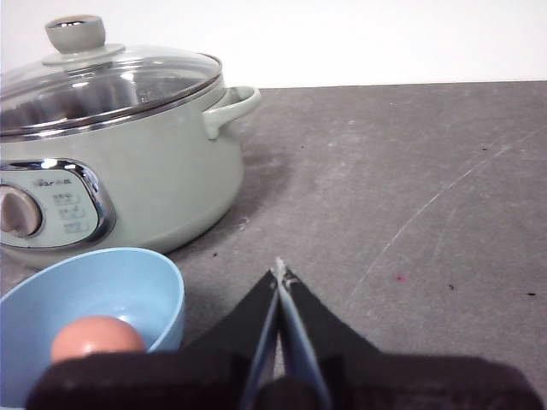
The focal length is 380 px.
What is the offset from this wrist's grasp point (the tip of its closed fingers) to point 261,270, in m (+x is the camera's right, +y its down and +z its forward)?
(-0.016, 0.031, 0.194)

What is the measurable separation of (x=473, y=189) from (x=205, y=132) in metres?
0.277

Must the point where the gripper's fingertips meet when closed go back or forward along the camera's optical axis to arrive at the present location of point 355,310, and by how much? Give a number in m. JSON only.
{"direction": "forward", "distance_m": 0.147}

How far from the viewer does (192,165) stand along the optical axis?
1.044 ft

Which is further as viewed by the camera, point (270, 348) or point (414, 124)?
point (414, 124)

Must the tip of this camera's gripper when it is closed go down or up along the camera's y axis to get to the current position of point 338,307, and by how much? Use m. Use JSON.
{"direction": "down", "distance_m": 0.051}

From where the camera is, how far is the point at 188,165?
1.031 ft

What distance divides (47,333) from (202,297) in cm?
10.6

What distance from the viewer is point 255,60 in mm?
784

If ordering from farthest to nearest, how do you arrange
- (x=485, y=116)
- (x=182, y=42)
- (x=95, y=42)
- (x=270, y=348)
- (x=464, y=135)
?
(x=182, y=42)
(x=485, y=116)
(x=464, y=135)
(x=95, y=42)
(x=270, y=348)

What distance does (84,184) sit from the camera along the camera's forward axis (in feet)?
0.893

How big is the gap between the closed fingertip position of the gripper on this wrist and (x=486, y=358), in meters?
0.179

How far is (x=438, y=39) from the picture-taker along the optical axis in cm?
68.0

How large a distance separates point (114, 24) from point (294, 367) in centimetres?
89.8

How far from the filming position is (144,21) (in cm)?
79.5

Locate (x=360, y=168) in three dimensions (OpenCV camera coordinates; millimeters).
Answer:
(96, -42, 464)

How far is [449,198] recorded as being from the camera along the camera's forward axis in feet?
1.280

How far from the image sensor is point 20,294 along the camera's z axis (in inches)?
9.77

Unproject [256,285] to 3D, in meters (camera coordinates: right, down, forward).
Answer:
(-0.007, 0.024, 0.114)

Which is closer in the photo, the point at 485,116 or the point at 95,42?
the point at 95,42

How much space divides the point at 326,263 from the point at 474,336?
121 mm

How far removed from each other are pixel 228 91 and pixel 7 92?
237 millimetres

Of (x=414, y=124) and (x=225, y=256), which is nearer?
(x=225, y=256)

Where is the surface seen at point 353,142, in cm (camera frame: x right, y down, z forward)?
(10.0, -8.5, 52.9)

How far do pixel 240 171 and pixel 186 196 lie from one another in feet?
0.282

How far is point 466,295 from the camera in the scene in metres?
0.283

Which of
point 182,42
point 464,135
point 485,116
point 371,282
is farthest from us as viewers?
point 182,42
